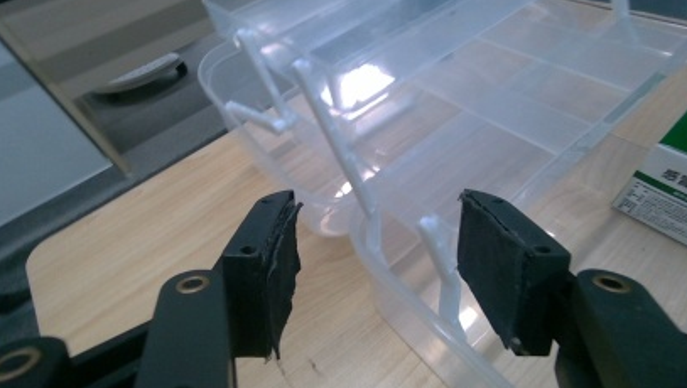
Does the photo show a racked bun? Nope
How far is it from the green-and-white carton seen at (669, 193) over to point (36, 210)? 1608 millimeters
